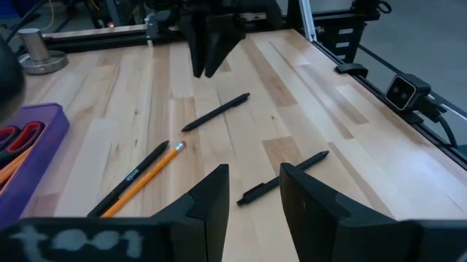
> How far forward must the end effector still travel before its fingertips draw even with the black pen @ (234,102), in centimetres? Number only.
30.9
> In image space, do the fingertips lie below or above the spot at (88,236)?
above
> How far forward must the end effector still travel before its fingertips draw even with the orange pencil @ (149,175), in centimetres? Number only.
16.5
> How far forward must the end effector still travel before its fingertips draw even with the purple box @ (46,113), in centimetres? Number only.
26.0
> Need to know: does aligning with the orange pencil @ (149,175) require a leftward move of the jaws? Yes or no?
yes
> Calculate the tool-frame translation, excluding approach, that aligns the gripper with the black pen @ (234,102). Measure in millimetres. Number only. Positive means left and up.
[12, -35]
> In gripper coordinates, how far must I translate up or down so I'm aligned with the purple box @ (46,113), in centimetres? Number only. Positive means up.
-4.0
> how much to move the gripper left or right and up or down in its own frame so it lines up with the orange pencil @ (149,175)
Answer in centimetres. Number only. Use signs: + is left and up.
[11.8, -9.6]
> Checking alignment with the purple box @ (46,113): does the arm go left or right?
left
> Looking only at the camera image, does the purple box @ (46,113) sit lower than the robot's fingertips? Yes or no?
no
